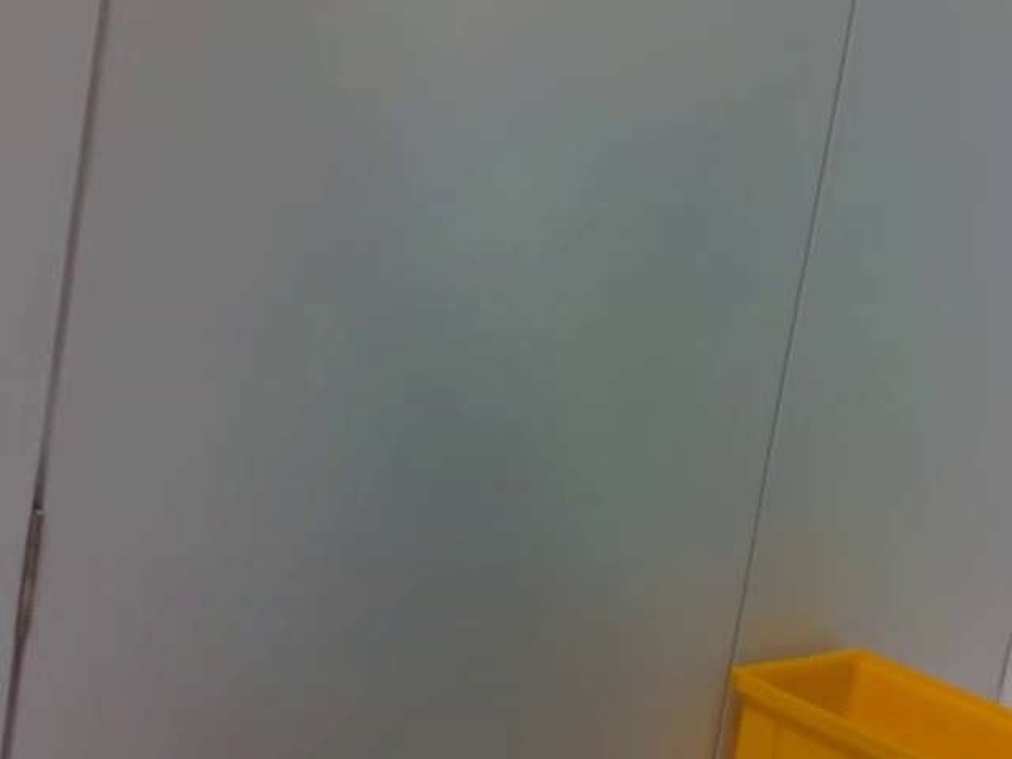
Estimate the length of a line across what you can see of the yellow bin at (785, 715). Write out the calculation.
Physical size ≈ 15.8 cm
Opposite edges: (742, 704), (993, 704)
Size in the image = 993 - 742 = 251 px
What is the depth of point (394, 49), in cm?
38.6
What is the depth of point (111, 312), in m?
0.338
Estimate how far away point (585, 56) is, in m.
0.443
